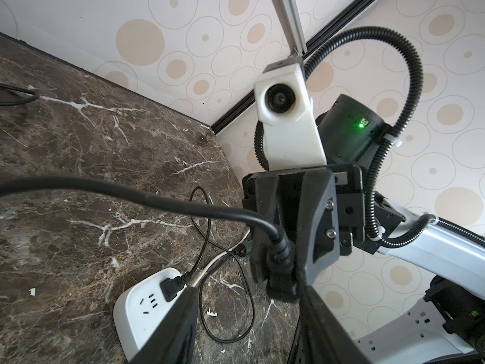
Input: Give the distance from the end effector fingertips to the square white power strip at pixel x=141, y=306. Answer in millimeters.
Output: 224 mm.
